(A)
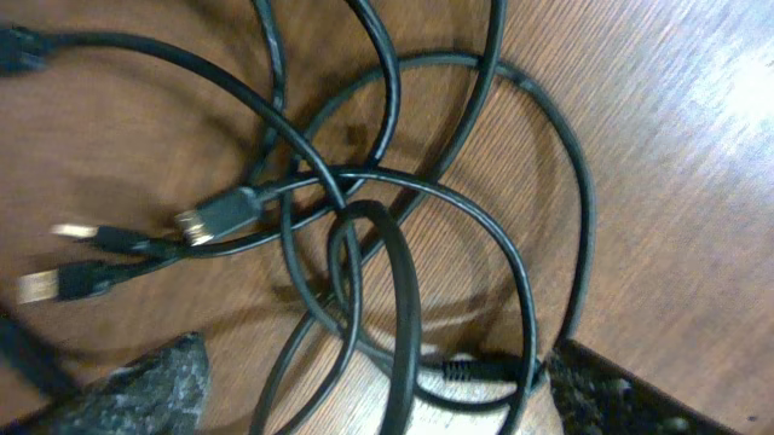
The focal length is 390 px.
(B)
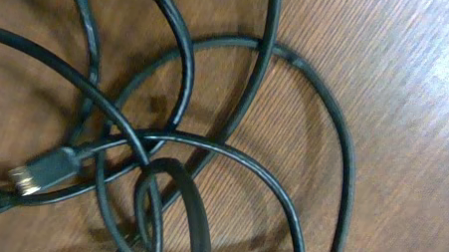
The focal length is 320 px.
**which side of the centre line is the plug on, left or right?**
left

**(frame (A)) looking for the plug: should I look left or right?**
left

